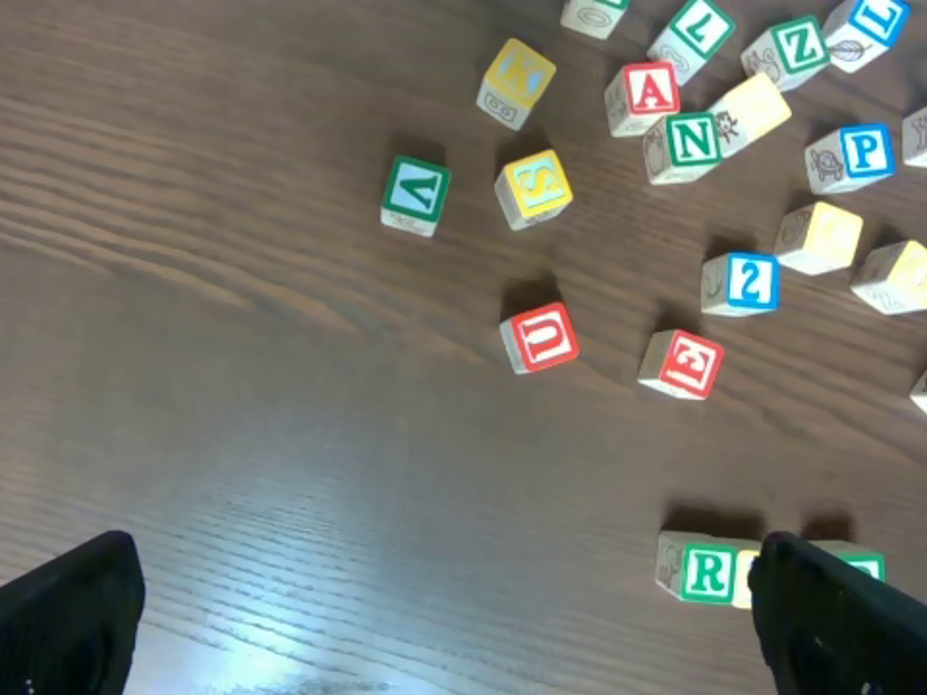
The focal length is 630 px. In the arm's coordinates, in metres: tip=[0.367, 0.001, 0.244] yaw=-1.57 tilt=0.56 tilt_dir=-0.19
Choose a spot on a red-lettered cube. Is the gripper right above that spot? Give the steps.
Red-lettered cube: at (682, 360)
Going straight down, the gripper lands at: (385, 451)
Gap right in the image ~ 0.156 m
Gap up in the image ~ 0.051 m
Image right, in the arm's axes = (cos(yaw), sin(yaw)) = (cos(-1.57), sin(-1.57)) = (0.001, -1.000)
Image up, in the arm's axes = (-sin(yaw), cos(yaw)) = (1.000, 0.001)
Move = gap right * image right + gap up * image up = 0.156 * (0.001, -1.000) + 0.051 * (1.000, 0.001) = (0.051, -0.156) m
New position = tip + move = (0.367, 0.001) + (0.051, -0.156) = (0.418, -0.155) m
Length of the move = sqrt(0.051**2 + (-0.156)**2) = 0.164 m
Lined up (within 0.02 m)? 0.164 >= 0.02, so no
